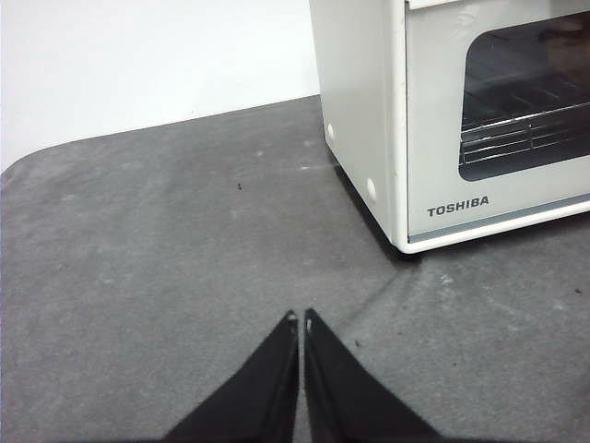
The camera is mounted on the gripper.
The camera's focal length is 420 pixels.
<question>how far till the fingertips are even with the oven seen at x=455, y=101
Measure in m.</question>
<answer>0.126</answer>
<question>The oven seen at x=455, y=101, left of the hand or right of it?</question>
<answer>right</answer>
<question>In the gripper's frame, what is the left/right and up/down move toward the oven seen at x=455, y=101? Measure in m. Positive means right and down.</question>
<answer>(0.085, -0.053)</answer>
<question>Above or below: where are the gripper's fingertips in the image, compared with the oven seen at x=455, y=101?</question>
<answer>below</answer>
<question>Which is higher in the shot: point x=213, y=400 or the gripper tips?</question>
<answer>the gripper tips</answer>
